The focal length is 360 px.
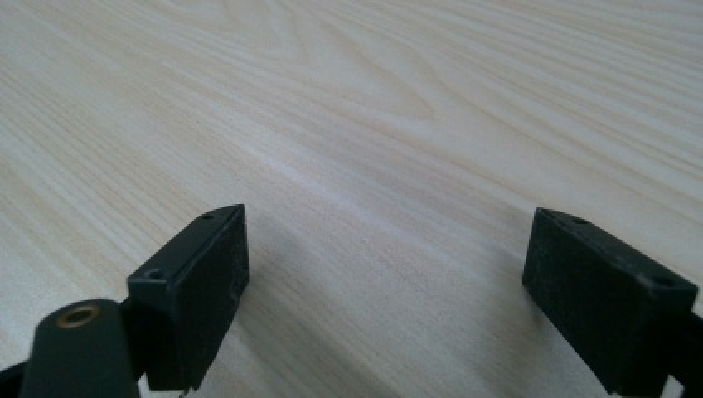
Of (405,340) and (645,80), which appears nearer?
(405,340)

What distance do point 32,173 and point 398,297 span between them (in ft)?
0.417

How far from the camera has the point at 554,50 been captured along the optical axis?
0.492ft

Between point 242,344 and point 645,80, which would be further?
point 645,80

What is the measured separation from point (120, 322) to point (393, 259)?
72 millimetres

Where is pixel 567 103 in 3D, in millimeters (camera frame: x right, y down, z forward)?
(82, -36, 135)

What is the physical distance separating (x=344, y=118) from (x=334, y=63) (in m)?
0.029

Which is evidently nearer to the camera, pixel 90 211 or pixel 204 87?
pixel 90 211

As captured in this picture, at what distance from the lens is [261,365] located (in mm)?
92

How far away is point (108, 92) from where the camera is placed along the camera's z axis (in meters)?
0.138

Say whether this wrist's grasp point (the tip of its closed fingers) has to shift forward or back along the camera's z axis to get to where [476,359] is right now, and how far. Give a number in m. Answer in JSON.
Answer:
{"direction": "back", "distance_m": 0.019}

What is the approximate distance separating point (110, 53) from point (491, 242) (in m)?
0.165

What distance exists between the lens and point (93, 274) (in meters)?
0.103

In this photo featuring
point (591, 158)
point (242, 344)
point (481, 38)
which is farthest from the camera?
point (481, 38)

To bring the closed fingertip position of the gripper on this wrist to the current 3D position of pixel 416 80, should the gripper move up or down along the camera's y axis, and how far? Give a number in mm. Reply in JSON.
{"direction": "up", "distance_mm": 53}

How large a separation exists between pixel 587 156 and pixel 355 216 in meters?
0.084

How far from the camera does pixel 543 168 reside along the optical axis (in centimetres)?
12.2

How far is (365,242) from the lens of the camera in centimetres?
10.9

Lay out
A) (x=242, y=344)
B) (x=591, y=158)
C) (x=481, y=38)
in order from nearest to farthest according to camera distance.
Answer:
(x=242, y=344) → (x=591, y=158) → (x=481, y=38)

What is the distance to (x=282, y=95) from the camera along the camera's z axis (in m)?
0.137

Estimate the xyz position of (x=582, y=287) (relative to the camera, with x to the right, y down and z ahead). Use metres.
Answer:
(0.045, 0.017, 0.070)

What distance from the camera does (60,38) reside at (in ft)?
0.502

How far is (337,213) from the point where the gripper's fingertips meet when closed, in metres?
0.013

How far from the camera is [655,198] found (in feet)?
0.380

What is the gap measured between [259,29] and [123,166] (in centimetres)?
8.1

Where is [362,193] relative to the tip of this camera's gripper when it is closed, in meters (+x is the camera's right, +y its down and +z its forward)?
(-0.005, -0.008, 0.005)

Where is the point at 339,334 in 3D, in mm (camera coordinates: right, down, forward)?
(-3, 36, 96)
